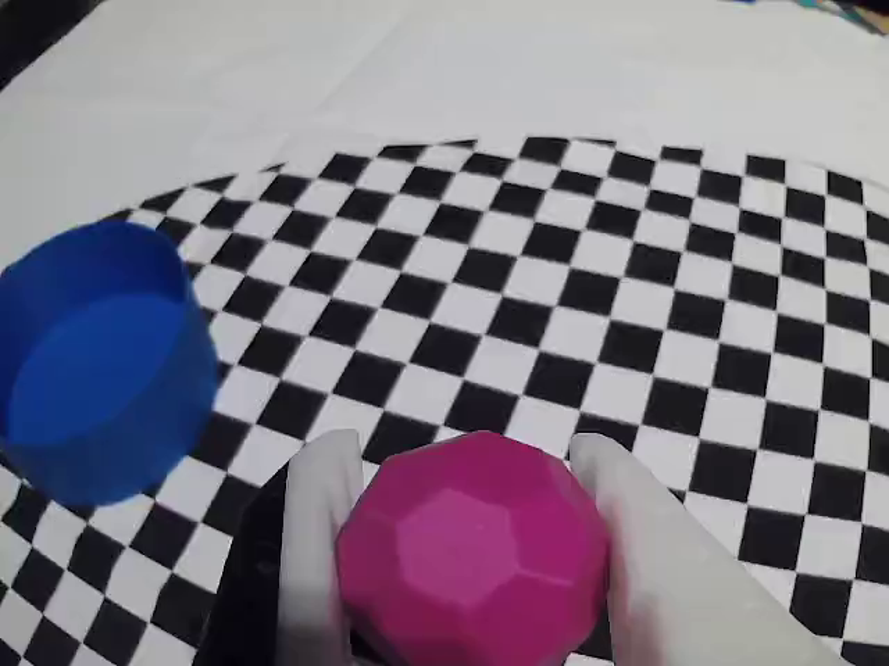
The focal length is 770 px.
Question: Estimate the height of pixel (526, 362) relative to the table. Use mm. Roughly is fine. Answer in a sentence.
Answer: Its height is 0 millimeters.

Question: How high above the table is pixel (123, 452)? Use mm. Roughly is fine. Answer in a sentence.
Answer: Its height is 25 millimeters.

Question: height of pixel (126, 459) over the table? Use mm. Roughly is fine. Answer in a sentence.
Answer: Its height is 21 millimeters.

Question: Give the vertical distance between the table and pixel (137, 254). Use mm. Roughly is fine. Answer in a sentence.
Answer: Its height is 24 millimeters.

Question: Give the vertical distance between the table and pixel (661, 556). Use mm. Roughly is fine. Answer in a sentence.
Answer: It's 126 millimeters up.

